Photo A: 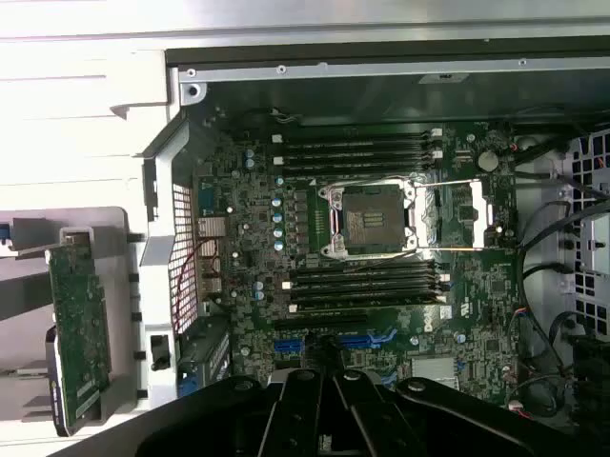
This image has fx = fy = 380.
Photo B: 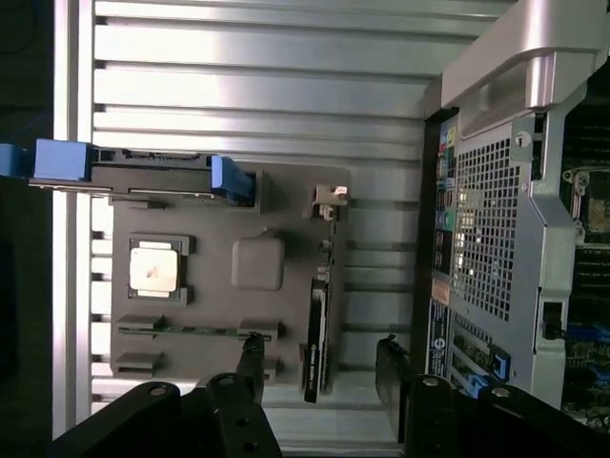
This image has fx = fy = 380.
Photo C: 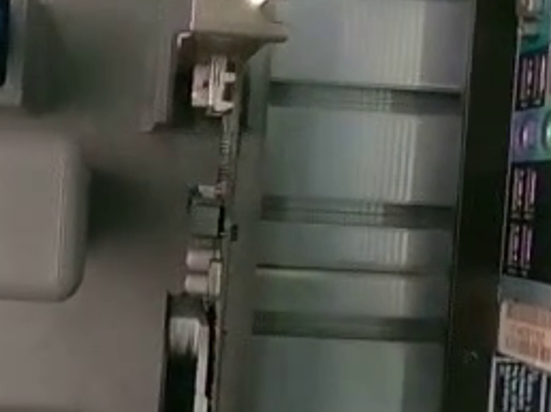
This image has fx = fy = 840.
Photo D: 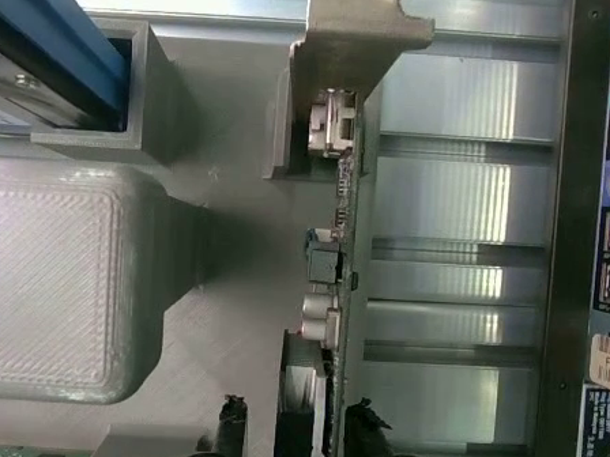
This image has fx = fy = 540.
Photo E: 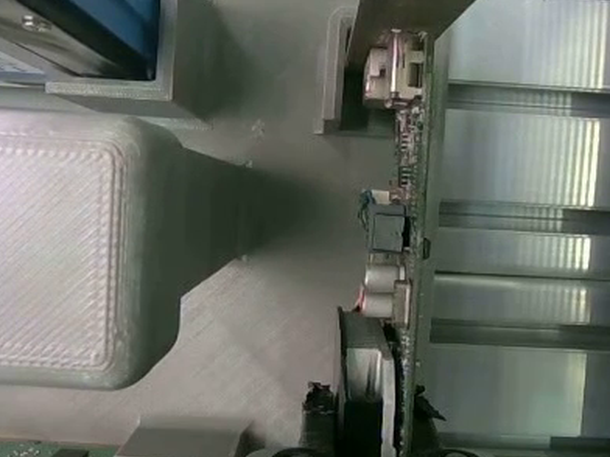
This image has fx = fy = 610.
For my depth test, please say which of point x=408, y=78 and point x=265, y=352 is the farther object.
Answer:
point x=265, y=352
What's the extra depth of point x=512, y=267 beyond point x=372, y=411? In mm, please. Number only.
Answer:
84
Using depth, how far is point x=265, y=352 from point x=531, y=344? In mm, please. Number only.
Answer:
91
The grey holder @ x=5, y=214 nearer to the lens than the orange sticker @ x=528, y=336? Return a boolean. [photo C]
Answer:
true
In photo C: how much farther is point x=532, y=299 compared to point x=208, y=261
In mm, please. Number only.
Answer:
58
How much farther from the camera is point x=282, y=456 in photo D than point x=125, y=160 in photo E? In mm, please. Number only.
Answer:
66
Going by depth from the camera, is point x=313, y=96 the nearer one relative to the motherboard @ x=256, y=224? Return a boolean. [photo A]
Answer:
true
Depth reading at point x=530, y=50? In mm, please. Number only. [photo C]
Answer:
286
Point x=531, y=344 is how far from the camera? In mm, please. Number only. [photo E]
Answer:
207
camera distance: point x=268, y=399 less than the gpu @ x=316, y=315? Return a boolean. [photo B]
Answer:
false
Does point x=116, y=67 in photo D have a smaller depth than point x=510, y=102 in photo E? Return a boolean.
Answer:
true
